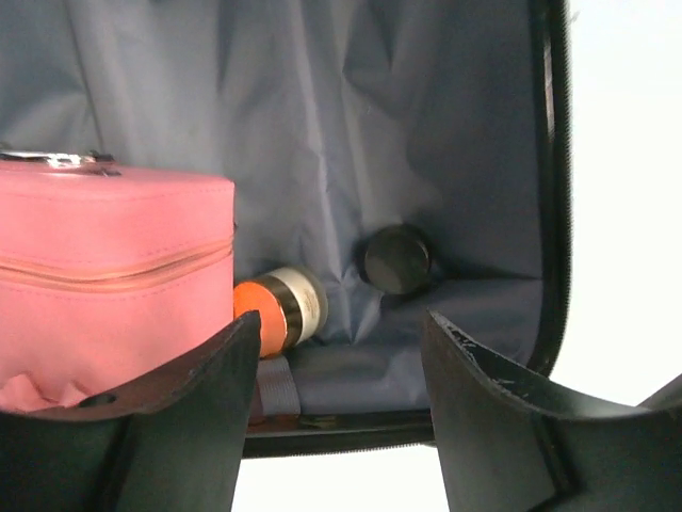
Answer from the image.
Is a pink pouch in the frame? Return a boolean.

true

Find the distance between the spot at pixel (82, 49) and the orange-capped bottle seen at (280, 309).

about 22.9 cm

What distance separates the spot at pixel (359, 367) from the camera?

about 26.4 cm

depth of the spot at pixel (392, 319)

about 29.5 cm

Where in the image do you see a round black cap, and how far from the camera (in cm)?

(394, 259), 28.6 cm

